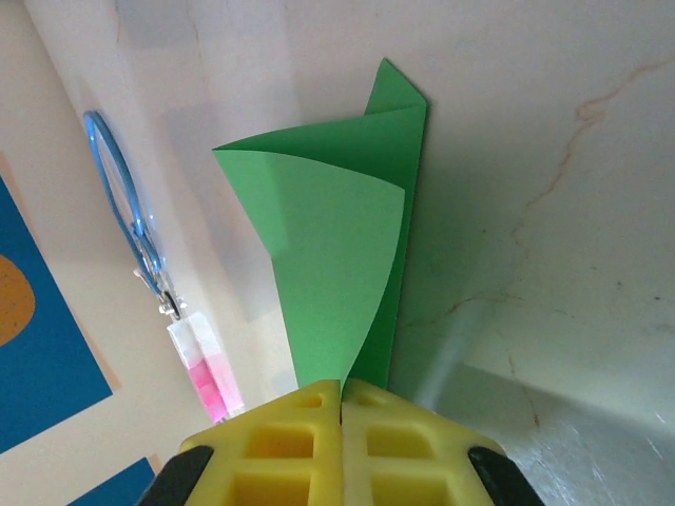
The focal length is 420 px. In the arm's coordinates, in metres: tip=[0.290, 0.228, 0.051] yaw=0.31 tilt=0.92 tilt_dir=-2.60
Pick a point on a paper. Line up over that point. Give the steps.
Paper: pixel (324, 190)
Where the gripper would land: (457, 321)
Error right in the picture ≈ -0.038 m
Error up in the picture ≈ 0.029 m
Picture right, in the arm's axes = (cos(yaw), sin(yaw)) = (cos(0.31), sin(0.31)) = (0.952, 0.305)
Picture up, in the arm's axes = (-sin(yaw), cos(yaw)) = (-0.305, 0.952)
Move = error right × picture right + error up × picture up = -0.038 × (0.952, 0.305) + 0.029 × (-0.305, 0.952) = (-0.045, 0.016) m
Target = tip + move = (0.290, 0.228) + (-0.045, 0.016) = (0.245, 0.244) m
Distance to move = √((-0.045)² + 0.016²) = 0.048 m
Lined up before moving (within 0.02 m)? 0.048 ≥ 0.02, so no
